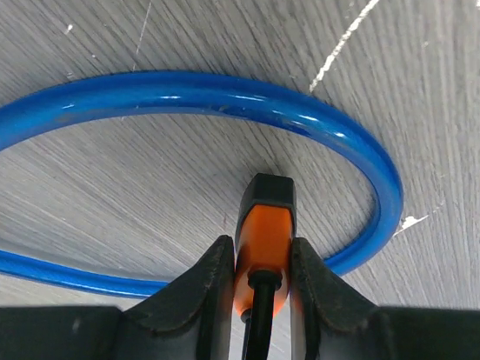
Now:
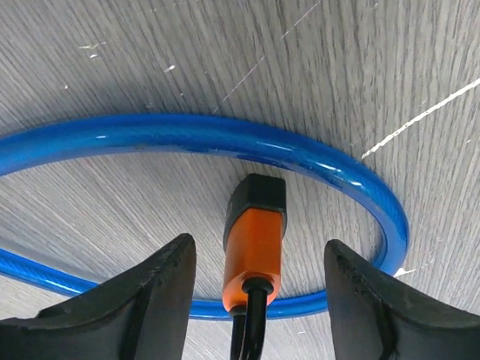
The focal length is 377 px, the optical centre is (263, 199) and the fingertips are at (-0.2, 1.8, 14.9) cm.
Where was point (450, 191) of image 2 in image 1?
[430, 112]
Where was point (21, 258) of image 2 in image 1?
[30, 259]
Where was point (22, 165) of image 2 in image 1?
out of view
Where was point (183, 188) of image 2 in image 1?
[143, 161]
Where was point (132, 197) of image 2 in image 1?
[103, 182]
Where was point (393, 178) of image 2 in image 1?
[356, 109]
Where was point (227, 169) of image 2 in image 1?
[176, 131]
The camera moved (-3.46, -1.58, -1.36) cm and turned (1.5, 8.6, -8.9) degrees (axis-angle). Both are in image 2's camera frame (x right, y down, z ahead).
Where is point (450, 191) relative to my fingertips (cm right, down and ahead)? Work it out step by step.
In image 1: (430, 112)
Lens distortion: small
With the camera's turn undone = (430, 112) rotated by (-1.5, -8.6, 8.9) degrees = (375, 148)
Parallax in x = 375 - 450 = -75 px
Pixels from centre = 375 - 263 = 112 px
Depth = (focal length × move right - pixels from centre × move ahead) / parallax = (377 × (-3.46) - 112 × (-1.36)) / (-75) = (-1304.42 - (-152.32)) / (-75) = -1152.1 / (-75) = 15.4 cm
Right of the camera = (x - centre x) × depth / focal length = (450 - 263) × 15.4 / 377 = 7.6 cm
Down from the camera = (y - centre y) × depth / focal length = (191 - 199) × 15.4 / 377 = -0.3 cm
Offset = (right, down, depth) - fingertips = (7.6, -0.3, 15.4) - (-0.2, 1.8, 14.9) = (7.8, -2.1, 0.5) cm
Between the fingers? no
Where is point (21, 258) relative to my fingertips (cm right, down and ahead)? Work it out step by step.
In image 1: (30, 259)
Lens distortion: small
With the camera's turn undone = (30, 259) rotated by (-1.5, -8.6, 8.9) degrees = (-66, 231)
Parallax in x = -66 - 21 = -87 px
Pixels from centre = -66 - 263 = -329 px
Depth = (focal length × move right - pixels from centre × move ahead) / parallax = (377 × (-3.46) - (-329) × (-1.36)) / (-87) = (-1304.42 - 447.44) / (-87) = -1751.86 / (-87) = 20.1 cm
Right of the camera = (x - centre x) × depth / focal length = (21 - 263) × 20.1 / 377 = -12.9 cm
Down from the camera = (y - centre y) × depth / focal length = (258 - 199) × 20.1 / 377 = 3.1 cm
Offset = (right, down, depth) - fingertips = (-12.9, 3.1, 20.1) - (-0.2, 1.8, 14.9) = (-12.7, 1.3, 5.2) cm
Between the fingers? no
